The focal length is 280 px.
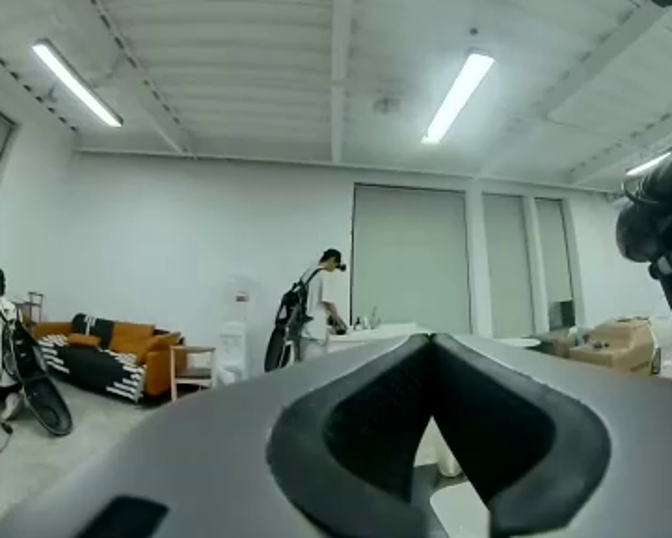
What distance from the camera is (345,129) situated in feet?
9.025

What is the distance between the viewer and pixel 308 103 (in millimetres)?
2385

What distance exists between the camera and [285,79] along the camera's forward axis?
2070 millimetres

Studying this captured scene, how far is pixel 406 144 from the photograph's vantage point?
9.630ft

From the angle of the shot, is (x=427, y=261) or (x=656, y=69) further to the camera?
(x=427, y=261)

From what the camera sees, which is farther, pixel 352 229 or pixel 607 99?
pixel 352 229

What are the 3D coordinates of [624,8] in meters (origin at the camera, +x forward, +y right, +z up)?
(0.617, 1.704, 1.596)

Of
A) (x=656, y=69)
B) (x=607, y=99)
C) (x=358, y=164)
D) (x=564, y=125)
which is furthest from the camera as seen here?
(x=358, y=164)

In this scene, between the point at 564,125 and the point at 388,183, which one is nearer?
the point at 564,125

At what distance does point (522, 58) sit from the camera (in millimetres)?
1356

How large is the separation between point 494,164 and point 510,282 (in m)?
1.662

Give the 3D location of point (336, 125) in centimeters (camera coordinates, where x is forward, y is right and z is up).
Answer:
(242.7, -5.8, 130.7)

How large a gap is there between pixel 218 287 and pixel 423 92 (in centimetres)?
293.3

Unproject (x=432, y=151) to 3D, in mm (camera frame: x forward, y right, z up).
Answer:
(3032, 1120, 1405)

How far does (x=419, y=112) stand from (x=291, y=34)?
136.5cm

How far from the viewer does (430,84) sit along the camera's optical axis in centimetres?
187.4

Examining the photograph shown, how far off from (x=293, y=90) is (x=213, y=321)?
2.514m

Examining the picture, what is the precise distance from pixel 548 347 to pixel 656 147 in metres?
2.936

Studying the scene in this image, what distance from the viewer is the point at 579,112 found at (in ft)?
5.754

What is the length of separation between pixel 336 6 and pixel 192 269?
300.8 centimetres

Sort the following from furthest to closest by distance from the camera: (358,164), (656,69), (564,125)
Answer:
(358,164) → (564,125) → (656,69)

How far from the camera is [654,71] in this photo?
0.927 m

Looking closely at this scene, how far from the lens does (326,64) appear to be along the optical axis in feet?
6.014
